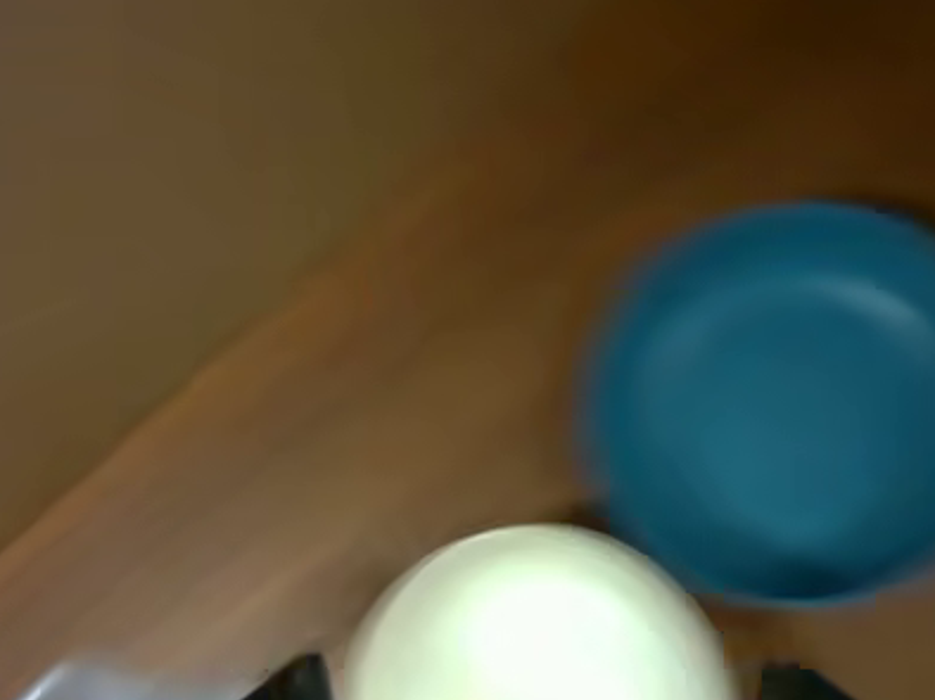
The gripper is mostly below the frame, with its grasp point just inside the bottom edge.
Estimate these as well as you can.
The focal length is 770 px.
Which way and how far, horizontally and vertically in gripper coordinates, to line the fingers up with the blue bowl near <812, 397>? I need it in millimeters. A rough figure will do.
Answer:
right by 130 mm; down by 93 mm
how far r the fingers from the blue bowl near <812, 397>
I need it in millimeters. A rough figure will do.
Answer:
about 344 mm
